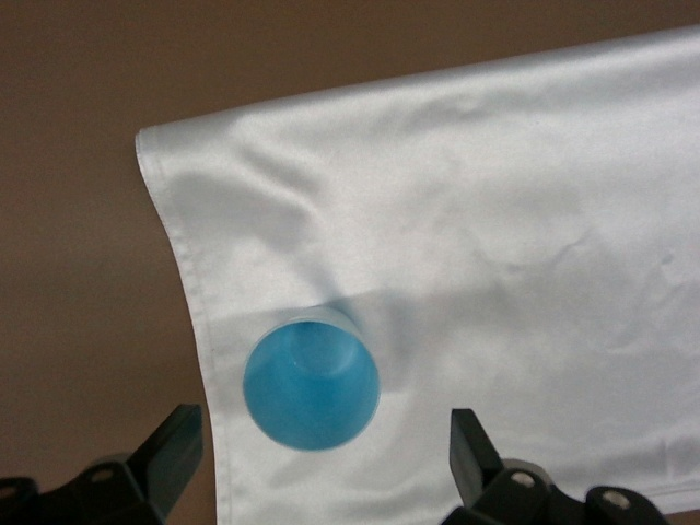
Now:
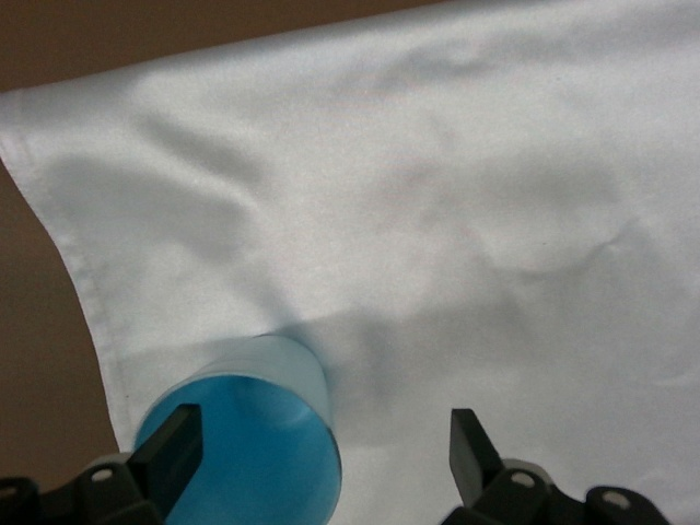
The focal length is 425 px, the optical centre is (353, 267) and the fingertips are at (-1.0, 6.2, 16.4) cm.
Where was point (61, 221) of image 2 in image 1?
[175, 219]
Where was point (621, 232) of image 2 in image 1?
[583, 236]
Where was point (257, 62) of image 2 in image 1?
[320, 108]
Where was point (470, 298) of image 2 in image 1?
[469, 282]
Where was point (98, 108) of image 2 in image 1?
[210, 140]
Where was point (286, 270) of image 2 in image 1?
[334, 258]
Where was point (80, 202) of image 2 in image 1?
[190, 206]
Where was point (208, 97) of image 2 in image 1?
[284, 132]
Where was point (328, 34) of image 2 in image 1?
[371, 88]
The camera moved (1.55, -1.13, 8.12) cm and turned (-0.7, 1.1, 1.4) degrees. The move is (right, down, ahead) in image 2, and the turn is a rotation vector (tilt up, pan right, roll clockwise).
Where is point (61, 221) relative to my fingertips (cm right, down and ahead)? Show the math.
In image 1: (175, 219)
Lens distortion: small
Without the rotation = (175, 219) rotated by (0.7, -1.1, -1.4) degrees = (164, 218)
Disparity in x = 164 - 61 = 103 px
Pixels from centre = 164 - 353 = -189 px
Depth = (focal length * move right - pixels from centre * move ahead) / disparity = (425 * 1.55 - (-189) * 8.12) / 103 = (658.75 - (-1534.68)) / 103 = 2193.43 / 103 = 21.3 cm
Right of the camera ≈ -14.8 cm
Down from the camera ≈ -2.3 cm
From the fingertips = (right, down, depth) - fingertips = (-14.8, -2.3, 21.3) - (-1.0, 6.2, 16.4) = (-13.8, -8.5, 4.9) cm
Is that point where the fingertips would close? no
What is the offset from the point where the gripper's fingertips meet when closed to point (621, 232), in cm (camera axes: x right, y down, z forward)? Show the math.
In image 1: (583, 236)
Lens distortion: small
Without the rotation = (583, 236) rotated by (0.7, -1.1, -1.4) degrees = (572, 226)
Disparity in x = 572 - 621 = -49 px
Pixels from centre = 572 - 353 = 219 px
Depth = (focal length * move right - pixels from centre * move ahead) / disparity = (425 * 1.55 - 219 * 8.12) / (-49) = (658.75 - 1778.28) / (-49) = -1119.53 / (-49) = 22.8 cm
Right of the camera ≈ 14.5 cm
Down from the camera ≈ -1.9 cm
From the fingertips = (right, down, depth) - fingertips = (14.5, -1.9, 22.8) - (-1.0, 6.2, 16.4) = (15.5, -8.1, 6.4) cm
Is that point where the fingertips would close? no
